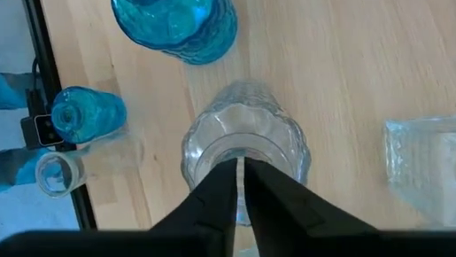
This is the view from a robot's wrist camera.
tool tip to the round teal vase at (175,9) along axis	0.059 m
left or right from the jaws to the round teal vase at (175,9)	left
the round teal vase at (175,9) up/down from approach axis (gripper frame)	up 0.059 m
